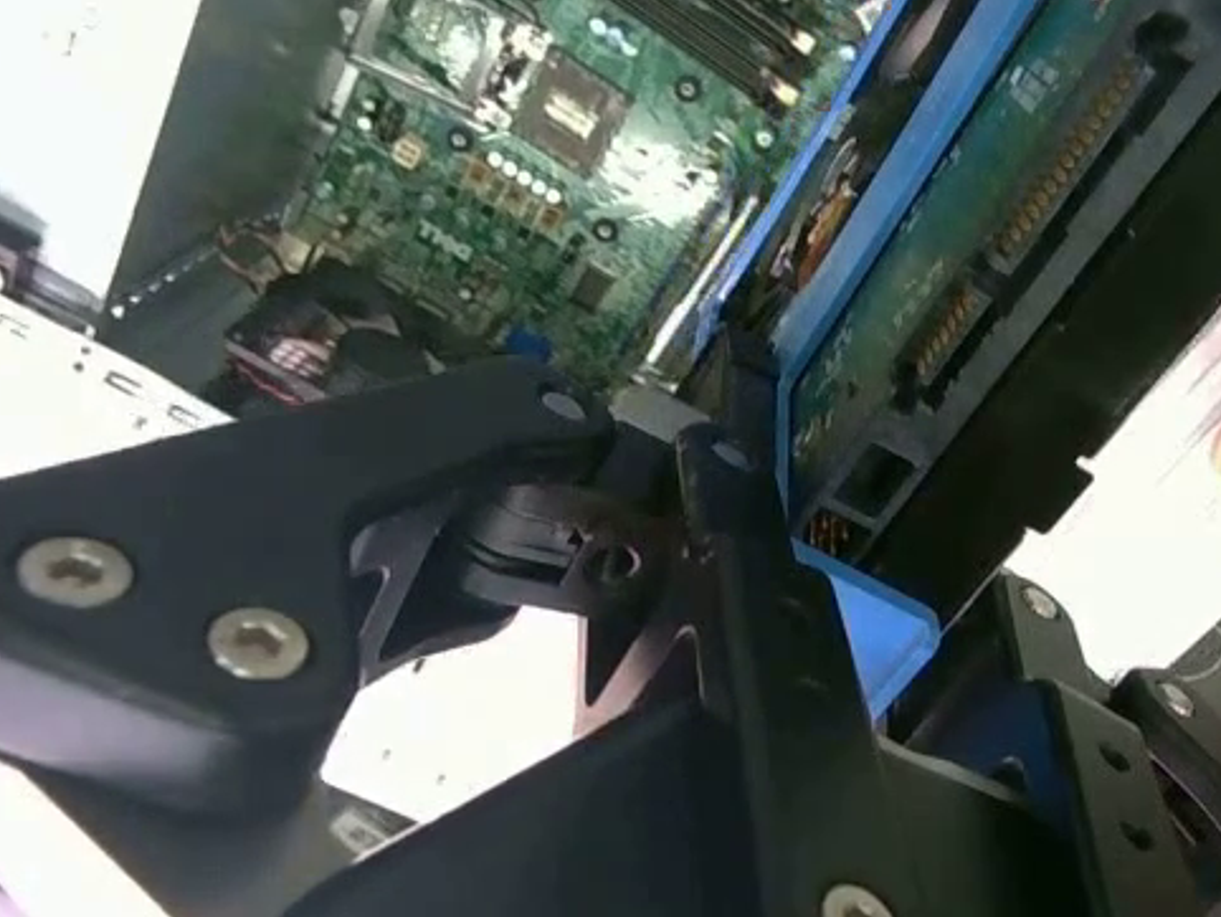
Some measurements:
Does the small square chip at [571, 115] have a width larger than 8 cm? Answer yes or no.
no
Guess how far the small square chip at [571, 115] is from the lens.
43.7 cm
